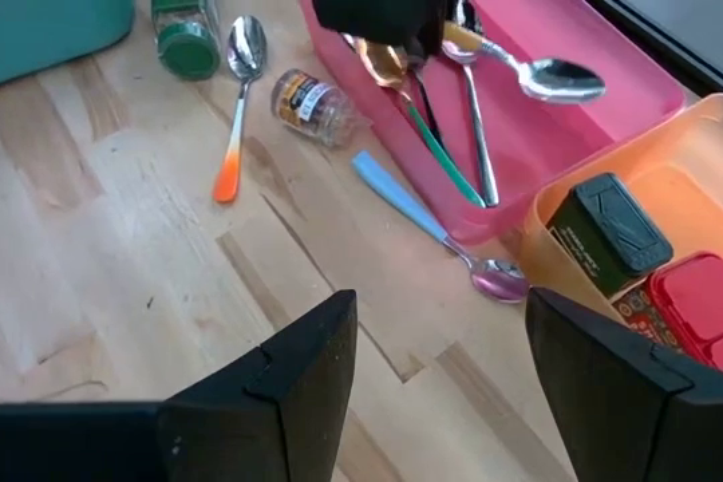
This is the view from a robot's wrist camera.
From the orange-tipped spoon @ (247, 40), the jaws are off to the right as seen in the photo.
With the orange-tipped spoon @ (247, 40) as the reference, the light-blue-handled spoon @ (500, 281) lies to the right in the picture.
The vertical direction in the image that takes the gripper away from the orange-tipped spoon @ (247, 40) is down.
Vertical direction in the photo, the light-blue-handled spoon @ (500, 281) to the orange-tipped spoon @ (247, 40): up.
